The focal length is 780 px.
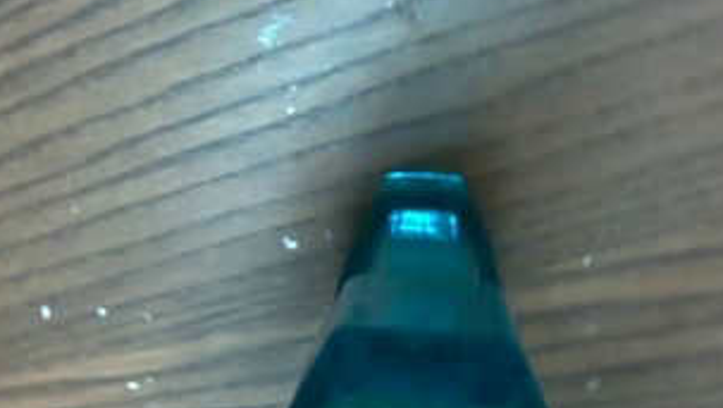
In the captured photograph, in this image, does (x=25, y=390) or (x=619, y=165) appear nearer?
(x=619, y=165)

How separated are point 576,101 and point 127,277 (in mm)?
131

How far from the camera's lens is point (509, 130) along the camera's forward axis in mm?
203

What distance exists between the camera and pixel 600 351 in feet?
0.695

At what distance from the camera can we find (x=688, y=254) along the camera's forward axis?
20.6cm

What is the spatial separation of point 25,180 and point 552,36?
0.489 ft

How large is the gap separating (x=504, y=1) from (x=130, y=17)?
0.323 ft

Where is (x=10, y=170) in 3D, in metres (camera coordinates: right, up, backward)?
(-0.100, 0.010, -0.214)

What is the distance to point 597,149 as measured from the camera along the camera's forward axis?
20.3cm

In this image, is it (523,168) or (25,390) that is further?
(25,390)

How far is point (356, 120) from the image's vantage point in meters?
0.205

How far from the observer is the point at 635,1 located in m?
0.195

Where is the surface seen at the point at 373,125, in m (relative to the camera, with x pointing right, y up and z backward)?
(0.003, 0.021, -0.205)

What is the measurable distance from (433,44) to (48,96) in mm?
106

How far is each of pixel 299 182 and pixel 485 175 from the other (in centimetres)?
4.9

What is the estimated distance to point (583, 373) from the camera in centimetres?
21.3

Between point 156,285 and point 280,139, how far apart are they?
0.055m

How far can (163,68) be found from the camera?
0.677ft

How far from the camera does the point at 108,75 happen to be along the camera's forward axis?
208mm

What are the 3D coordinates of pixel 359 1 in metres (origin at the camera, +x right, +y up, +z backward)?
(-0.001, 0.052, -0.200)
